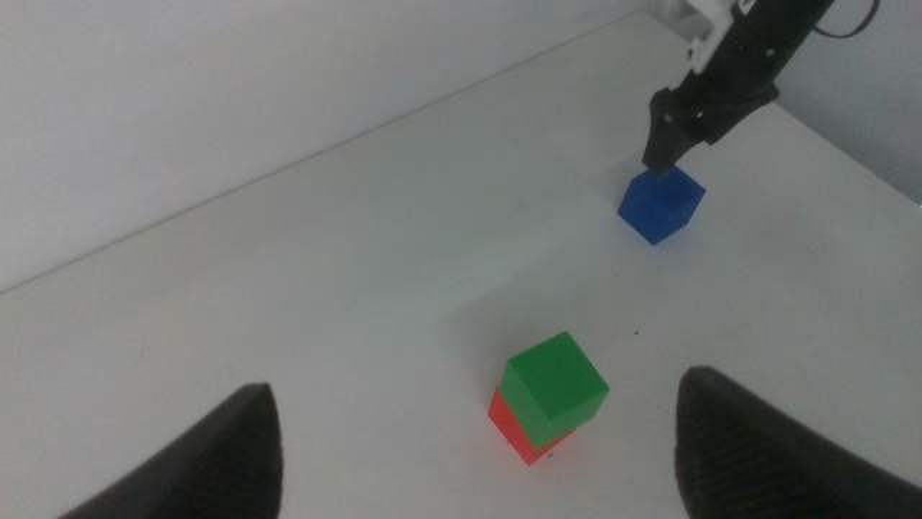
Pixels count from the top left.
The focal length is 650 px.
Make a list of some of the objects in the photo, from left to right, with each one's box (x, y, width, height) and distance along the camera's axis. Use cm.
red cube: [488, 388, 84, 78]; 49.4 cm
green cube: [500, 332, 109, 116]; 42.3 cm

